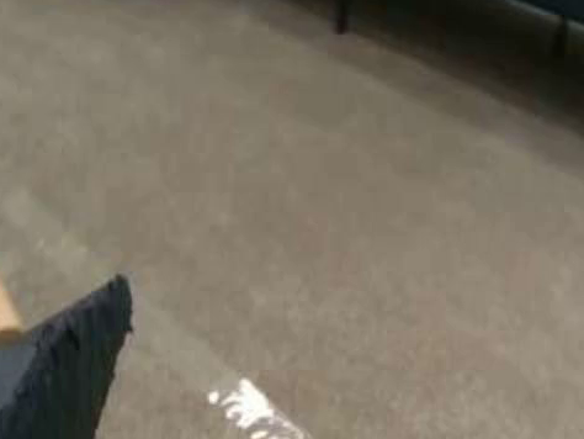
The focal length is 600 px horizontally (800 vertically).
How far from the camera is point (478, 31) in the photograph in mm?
1902

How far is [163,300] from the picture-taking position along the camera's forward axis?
675 millimetres

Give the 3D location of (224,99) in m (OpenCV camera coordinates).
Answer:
(-0.124, -0.167, 1.159)

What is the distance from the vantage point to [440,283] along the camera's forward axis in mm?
784

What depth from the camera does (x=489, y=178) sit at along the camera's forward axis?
1066 millimetres

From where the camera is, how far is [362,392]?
604 millimetres

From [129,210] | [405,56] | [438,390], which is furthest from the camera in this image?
[405,56]

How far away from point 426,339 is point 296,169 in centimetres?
36.4

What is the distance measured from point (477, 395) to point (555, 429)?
84mm

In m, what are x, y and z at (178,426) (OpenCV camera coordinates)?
(-0.102, 0.139, 0.538)

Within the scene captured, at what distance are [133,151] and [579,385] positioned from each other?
672 millimetres

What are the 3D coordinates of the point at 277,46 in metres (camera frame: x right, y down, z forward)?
(-0.031, -0.306, 1.469)

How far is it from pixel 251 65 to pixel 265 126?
277 millimetres

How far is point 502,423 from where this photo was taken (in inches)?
23.53

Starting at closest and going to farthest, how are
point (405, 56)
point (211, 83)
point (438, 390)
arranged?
point (438, 390) → point (211, 83) → point (405, 56)

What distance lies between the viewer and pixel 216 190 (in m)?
0.89

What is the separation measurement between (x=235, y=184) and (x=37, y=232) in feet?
0.93

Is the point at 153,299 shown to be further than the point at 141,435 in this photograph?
Yes

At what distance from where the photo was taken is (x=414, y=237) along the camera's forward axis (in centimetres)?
86.6

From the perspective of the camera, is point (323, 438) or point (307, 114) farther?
point (307, 114)

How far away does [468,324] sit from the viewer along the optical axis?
0.72m

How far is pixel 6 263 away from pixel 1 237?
4.5 centimetres

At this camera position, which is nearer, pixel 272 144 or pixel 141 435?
pixel 141 435
